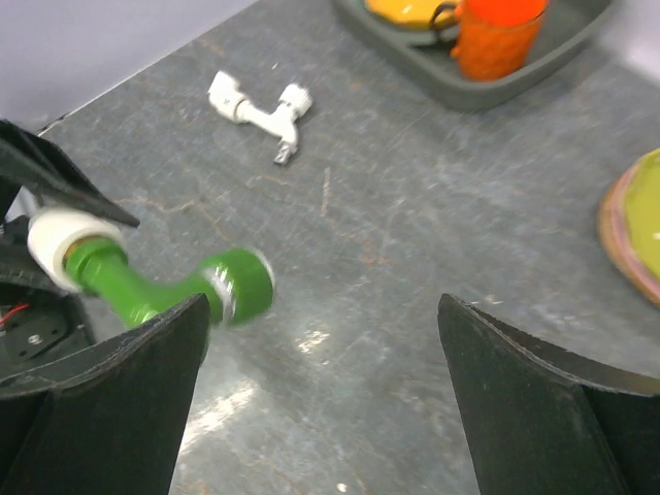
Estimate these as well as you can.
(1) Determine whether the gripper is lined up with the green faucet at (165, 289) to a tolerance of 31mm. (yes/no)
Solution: No.
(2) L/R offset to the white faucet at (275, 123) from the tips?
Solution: 61mm left.
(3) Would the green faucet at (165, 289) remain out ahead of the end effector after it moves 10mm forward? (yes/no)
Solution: Yes.
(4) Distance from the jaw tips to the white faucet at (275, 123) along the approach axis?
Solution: 368mm.
